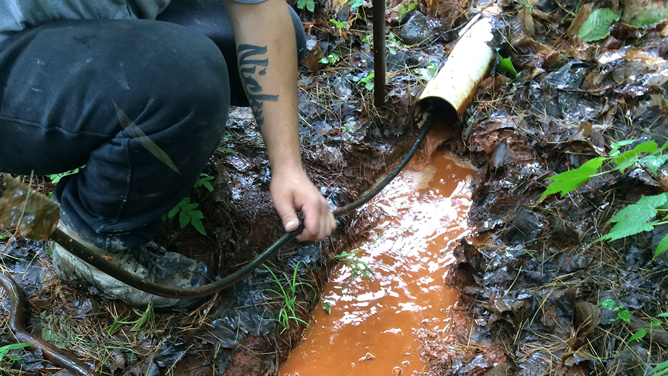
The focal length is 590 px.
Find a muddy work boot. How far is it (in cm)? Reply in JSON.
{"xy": [138, 266], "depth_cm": 96.0}
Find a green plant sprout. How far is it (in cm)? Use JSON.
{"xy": [289, 298], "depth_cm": 106.4}
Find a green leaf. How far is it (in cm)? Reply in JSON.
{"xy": [573, 177], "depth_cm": 88.3}
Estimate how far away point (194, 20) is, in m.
1.005
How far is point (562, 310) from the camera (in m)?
0.988
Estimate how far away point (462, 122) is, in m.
1.316
